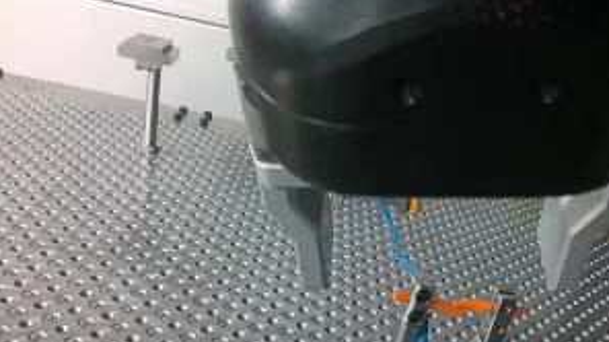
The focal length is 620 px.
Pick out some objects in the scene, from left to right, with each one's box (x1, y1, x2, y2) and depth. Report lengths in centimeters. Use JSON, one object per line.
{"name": "silver metal post", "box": [144, 68, 160, 155], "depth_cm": 60.8}
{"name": "blue cable", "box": [379, 200, 418, 276], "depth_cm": 55.5}

